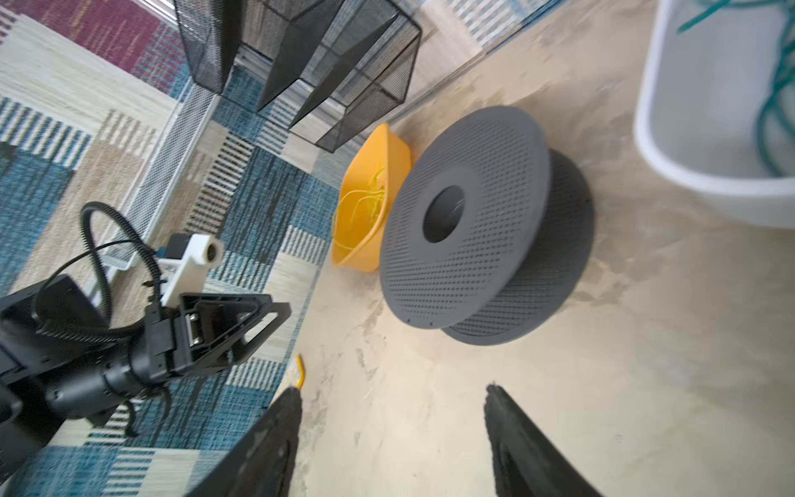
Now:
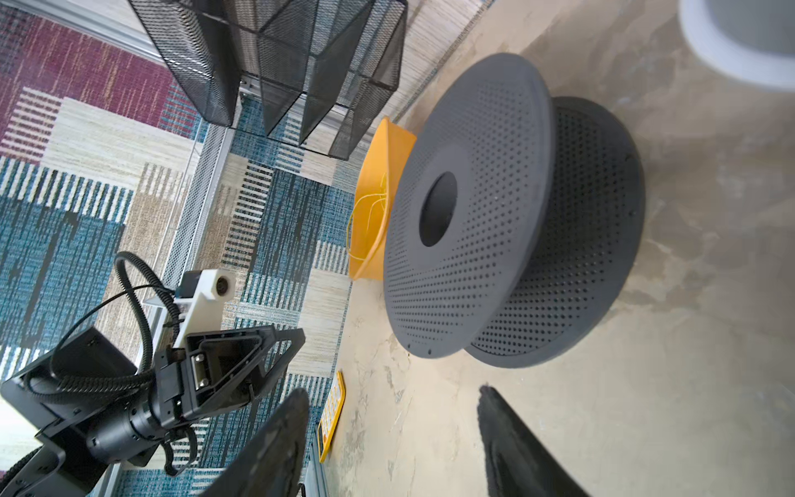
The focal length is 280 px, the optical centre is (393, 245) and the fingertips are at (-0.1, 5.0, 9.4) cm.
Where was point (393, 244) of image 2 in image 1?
[392, 237]
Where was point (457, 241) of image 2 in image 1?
[464, 240]
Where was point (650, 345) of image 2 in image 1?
[587, 328]
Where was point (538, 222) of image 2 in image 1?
[534, 234]
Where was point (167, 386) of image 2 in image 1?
[159, 340]
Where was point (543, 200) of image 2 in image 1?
[539, 220]
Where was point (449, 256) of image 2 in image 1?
[455, 251]
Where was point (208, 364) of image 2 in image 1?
[201, 324]
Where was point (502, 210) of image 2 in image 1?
[506, 222]
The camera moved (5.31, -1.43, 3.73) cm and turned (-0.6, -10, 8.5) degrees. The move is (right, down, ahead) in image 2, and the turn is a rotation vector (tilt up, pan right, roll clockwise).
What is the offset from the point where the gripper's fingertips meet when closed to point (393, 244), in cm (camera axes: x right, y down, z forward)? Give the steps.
Same point in image 1: (392, 237)
Lens distortion: small
With the camera's turn undone = (392, 237) rotated by (0.6, 10, -8.5) degrees = (440, 231)
Disparity in x = 440 - 393 = 47 px
Pixels from centre = 440 - 393 = 47 px
Depth = (focal length * move right - pixels from centre * move ahead) / disparity = (280 * 5.31 - 47 * 3.73) / 47 = (1486.8 - 175.31) / 47 = 1311.49 / 47 = 27.9 cm
Right of the camera = (x - centre x) * depth / focal length = (393 - 393) * 27.9 / 280 = 0.0 cm
Down from the camera = (y - centre y) * depth / focal length = (244 - 245) * 27.9 / 280 = -0.1 cm
Offset = (right, down, depth) - fingertips = (0.0, -0.1, 27.9) - (-0.1, 5.0, 9.4) = (0.1, -5.1, 18.5) cm
Between the fingers? no
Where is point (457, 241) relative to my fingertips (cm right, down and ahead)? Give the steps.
Same point in image 1: (464, 240)
Lens distortion: small
With the camera's turn undone = (464, 240) rotated by (0.6, 10, -8.5) degrees = (517, 222)
Disparity in x = 517 - 457 = 60 px
Pixels from centre = 517 - 393 = 124 px
Depth = (focal length * move right - pixels from centre * move ahead) / disparity = (280 * 5.31 - 124 * 3.73) / 60 = (1486.8 - 462.52) / 60 = 1024.28 / 60 = 17.1 cm
Right of the camera = (x - centre x) * depth / focal length = (457 - 393) * 17.1 / 280 = 3.9 cm
Down from the camera = (y - centre y) * depth / focal length = (241 - 245) * 17.1 / 280 = -0.2 cm
Offset = (right, down, depth) - fingertips = (3.9, -0.2, 17.1) - (-0.1, 5.0, 9.4) = (4.0, -5.2, 7.7) cm
Between the fingers? no
